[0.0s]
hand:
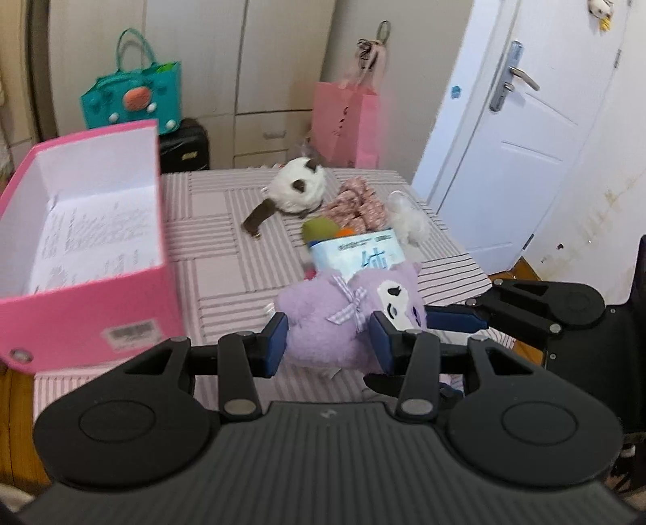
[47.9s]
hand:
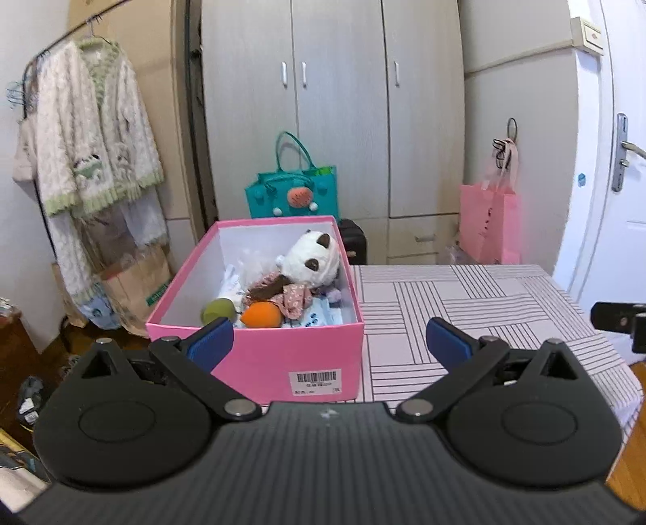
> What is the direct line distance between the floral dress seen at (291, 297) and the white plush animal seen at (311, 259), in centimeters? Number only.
5.6
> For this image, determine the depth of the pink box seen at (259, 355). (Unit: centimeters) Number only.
25.9
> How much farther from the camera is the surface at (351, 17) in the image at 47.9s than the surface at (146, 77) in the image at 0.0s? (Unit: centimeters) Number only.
27.2
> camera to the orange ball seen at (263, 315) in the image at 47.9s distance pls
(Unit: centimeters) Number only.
37.2
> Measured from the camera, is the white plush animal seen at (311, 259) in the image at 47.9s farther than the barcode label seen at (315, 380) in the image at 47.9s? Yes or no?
yes
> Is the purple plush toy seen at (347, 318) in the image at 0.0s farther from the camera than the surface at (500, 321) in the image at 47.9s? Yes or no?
no
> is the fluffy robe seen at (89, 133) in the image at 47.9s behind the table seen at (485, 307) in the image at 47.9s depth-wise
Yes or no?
yes
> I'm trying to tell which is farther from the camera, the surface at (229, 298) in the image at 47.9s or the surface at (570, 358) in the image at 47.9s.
surface at (229, 298) in the image at 47.9s
